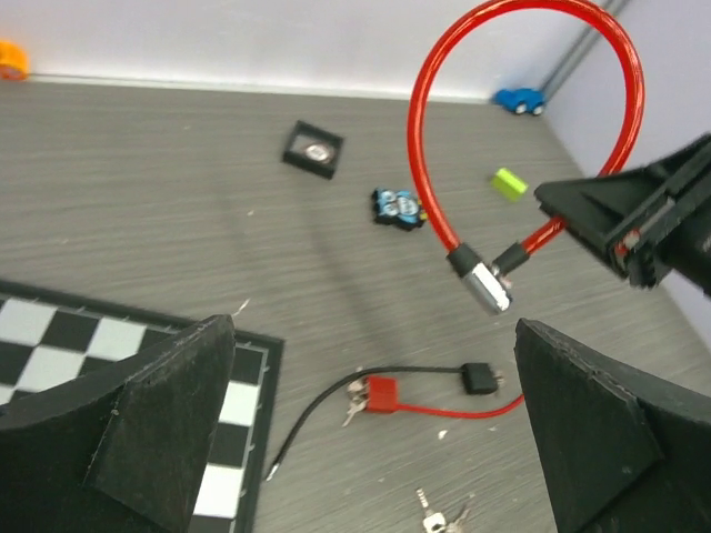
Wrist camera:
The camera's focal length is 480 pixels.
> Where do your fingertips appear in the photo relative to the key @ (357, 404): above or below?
Above.
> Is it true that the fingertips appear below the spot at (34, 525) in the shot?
No.
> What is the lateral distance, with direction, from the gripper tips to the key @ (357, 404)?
Left: 2.1 cm.
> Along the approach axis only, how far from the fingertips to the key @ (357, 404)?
11.8 cm.
